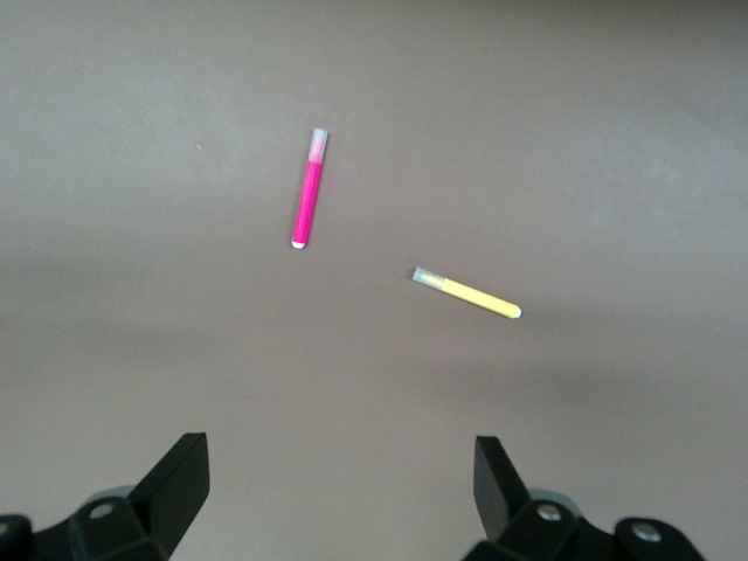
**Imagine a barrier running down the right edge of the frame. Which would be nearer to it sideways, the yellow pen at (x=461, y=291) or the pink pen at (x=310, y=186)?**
the yellow pen

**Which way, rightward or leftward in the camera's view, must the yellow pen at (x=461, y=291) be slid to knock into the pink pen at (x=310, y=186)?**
leftward

